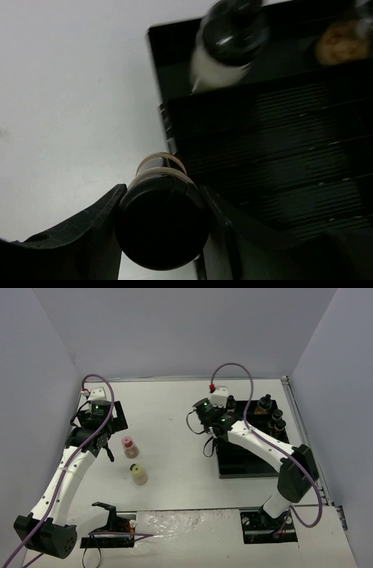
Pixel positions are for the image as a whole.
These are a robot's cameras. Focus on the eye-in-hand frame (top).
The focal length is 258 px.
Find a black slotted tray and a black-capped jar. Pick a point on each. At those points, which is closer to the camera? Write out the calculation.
Black slotted tray: pixel (269, 149), depth ≈ 31.2 cm
Black-capped jar: pixel (160, 222), depth ≈ 10.8 cm
Compare the depths: 10.8 < 31.2
Closer: black-capped jar
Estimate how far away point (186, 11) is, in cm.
34.5
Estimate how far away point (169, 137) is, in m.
0.277
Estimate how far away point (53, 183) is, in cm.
31.3
